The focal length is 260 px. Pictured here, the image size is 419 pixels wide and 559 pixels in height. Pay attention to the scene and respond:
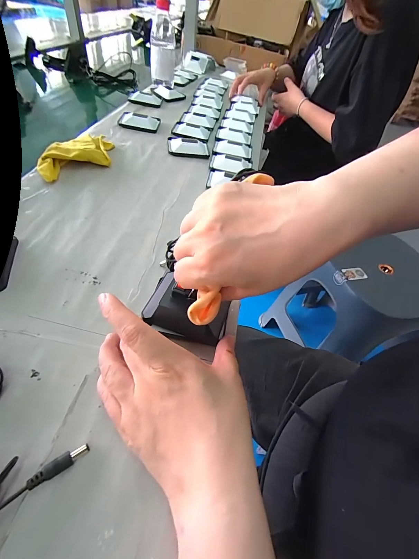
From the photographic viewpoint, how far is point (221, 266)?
0.16m

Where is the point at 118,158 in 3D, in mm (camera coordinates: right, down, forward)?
(-159, -210, 449)

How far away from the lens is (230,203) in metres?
0.17

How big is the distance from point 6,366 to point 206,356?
6.43 inches

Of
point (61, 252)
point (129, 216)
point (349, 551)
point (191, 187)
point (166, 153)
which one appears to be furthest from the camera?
point (166, 153)

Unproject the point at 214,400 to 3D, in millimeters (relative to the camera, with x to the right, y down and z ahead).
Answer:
(3, 79, 168)

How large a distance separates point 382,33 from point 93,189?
2.434 feet

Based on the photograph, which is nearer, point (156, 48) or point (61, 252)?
point (61, 252)

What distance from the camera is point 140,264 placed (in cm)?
30.2

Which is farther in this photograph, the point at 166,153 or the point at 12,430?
the point at 166,153

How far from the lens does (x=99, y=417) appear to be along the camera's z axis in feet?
0.64

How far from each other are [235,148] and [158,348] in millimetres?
473

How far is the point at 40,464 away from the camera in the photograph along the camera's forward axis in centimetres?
17.0

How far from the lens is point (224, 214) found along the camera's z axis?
167 mm

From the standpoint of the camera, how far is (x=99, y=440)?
0.19 metres

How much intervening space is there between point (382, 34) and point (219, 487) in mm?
902

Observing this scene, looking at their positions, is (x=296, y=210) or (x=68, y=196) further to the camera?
(x=68, y=196)

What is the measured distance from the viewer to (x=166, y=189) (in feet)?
1.35

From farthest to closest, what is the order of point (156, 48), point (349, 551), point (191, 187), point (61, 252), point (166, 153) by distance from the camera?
point (156, 48) → point (166, 153) → point (191, 187) → point (61, 252) → point (349, 551)

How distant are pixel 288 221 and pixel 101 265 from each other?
0.22 meters

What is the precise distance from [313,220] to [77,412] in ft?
0.71

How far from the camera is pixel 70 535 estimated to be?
5.96 inches

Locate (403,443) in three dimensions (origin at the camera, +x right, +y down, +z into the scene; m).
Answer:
(0.108, 0.091, 0.143)
